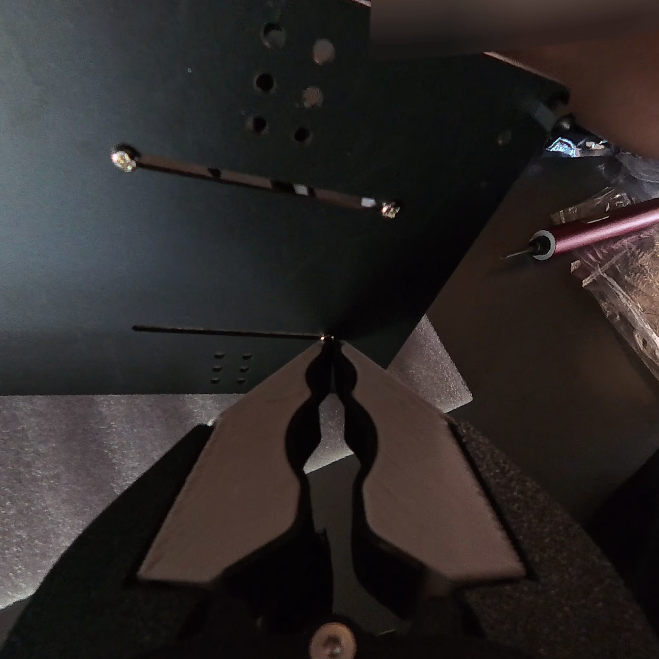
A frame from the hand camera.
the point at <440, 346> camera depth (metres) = 0.222
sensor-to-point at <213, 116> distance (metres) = 0.091
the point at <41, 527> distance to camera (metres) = 0.135
